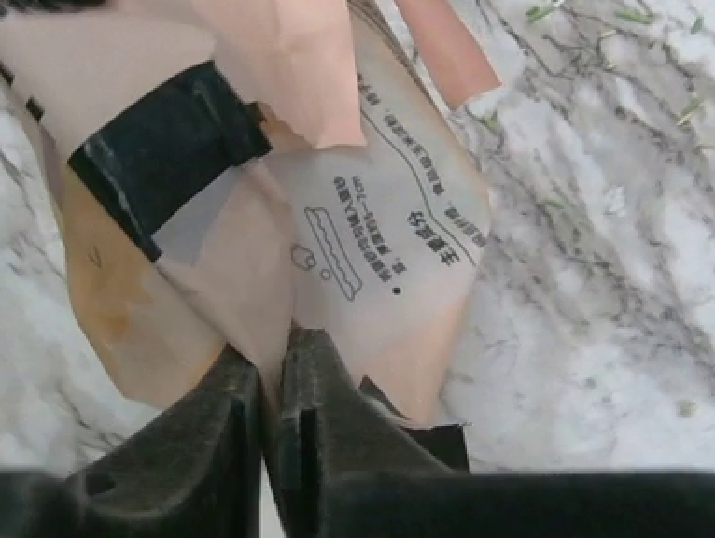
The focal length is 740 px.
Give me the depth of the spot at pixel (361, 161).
I'd say 17.0 cm.
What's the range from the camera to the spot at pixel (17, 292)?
Around 28.2 cm.
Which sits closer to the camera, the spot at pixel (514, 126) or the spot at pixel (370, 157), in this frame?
The spot at pixel (370, 157) is nearer.
